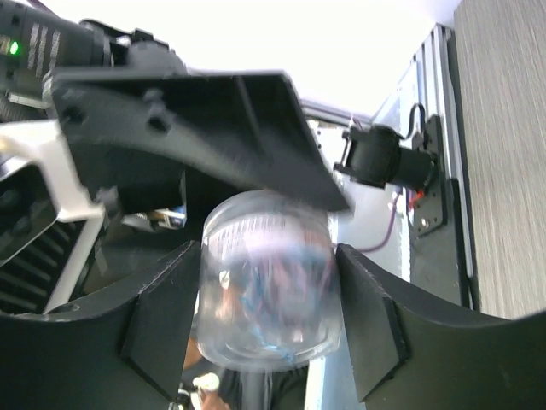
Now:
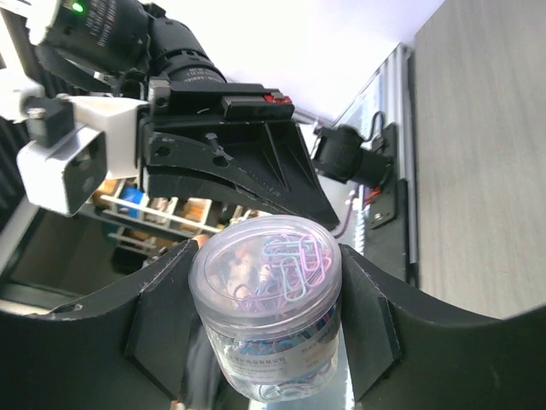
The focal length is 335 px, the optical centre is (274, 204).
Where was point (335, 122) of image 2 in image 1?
[373, 119]
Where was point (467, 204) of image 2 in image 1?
[532, 205]
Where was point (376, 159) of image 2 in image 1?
[417, 157]
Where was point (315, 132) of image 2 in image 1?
[343, 136]
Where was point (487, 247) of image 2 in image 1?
out of view
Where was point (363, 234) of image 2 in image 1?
[409, 242]
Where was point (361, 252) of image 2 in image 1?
[409, 262]
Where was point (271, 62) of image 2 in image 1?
[298, 65]
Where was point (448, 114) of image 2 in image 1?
[499, 98]
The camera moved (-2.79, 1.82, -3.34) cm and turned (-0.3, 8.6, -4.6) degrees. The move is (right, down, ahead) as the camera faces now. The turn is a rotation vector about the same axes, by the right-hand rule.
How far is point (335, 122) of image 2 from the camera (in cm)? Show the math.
Same point in image 1: (373, 119)
Lens distortion: small
With the camera's turn undone = (373, 119) rotated by (0.3, -8.6, 4.6) degrees = (327, 126)
Disparity in x = 327 - 335 = -8 px, too small to triangulate
Estimated depth: about 89.3 cm
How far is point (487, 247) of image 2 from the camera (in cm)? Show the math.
Same point in image 1: out of view, so can't triangulate
Estimated depth: about 35.7 cm
